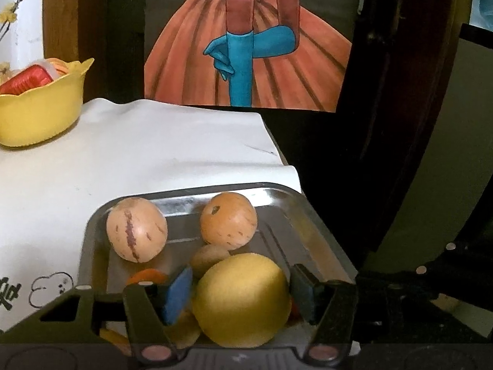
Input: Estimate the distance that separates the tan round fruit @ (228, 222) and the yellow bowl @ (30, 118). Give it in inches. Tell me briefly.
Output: Straight-line distance, the tan round fruit @ (228, 222) to the yellow bowl @ (30, 118): 13 in.
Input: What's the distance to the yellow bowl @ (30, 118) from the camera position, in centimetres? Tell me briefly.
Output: The camera is separated from the yellow bowl @ (30, 118) by 30 cm.
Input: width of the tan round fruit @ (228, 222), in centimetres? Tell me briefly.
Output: The tan round fruit @ (228, 222) is roughly 4 cm across.
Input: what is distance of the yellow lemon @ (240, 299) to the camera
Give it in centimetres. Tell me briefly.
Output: The yellow lemon @ (240, 299) is at a depth of 14 cm.
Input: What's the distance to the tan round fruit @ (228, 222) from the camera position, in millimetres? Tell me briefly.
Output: Looking through the camera, the tan round fruit @ (228, 222) is about 211 mm away.
